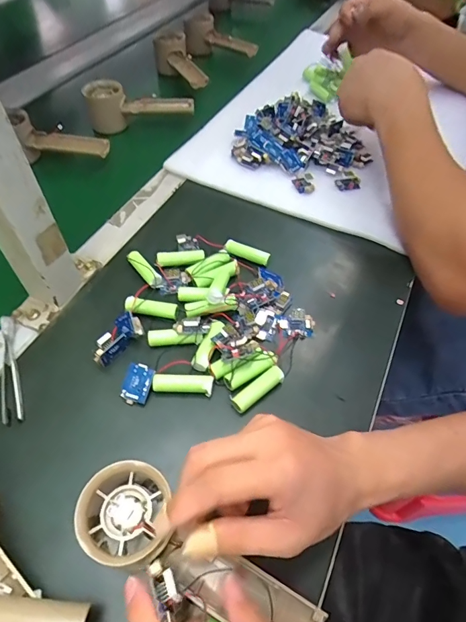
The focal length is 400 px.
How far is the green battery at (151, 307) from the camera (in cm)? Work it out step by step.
Opposite edges: (124, 303), (176, 312)
Physical span ≈ 5.1 cm
Span in the image = √((176 − 124)² + (312 − 303)²) = 53 px
Depth = focal length × physical span / span in the image = 400 × 5.1 / 53 = 38.5 cm
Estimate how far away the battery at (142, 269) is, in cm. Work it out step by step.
Opposite edges: (128, 253), (159, 286)
Physical span ≈ 4.7 cm
Span in the image = √((159 − 128)² + (286 − 253)²) = 45 px
Depth = focal length × physical span / span in the image = 400 × 4.7 / 45 = 41.8 cm
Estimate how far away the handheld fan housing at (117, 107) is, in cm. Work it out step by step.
Opposite edges: (92, 125), (193, 99)
Physical span ≈ 15.6 cm
Span in the image = √((193 − 92)² + (125 − 99)²) = 104 px
Depth = focal length × physical span / span in the image = 400 × 15.6 / 104 = 60.0 cm
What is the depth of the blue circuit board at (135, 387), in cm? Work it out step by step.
Opposite edges: (143, 364), (130, 405)
Physical span ≈ 3.6 cm
Span in the image = √((143 − 130)² + (405 − 364)²) = 43 px
Depth = focal length × physical span / span in the image = 400 × 3.6 / 43 = 33.5 cm
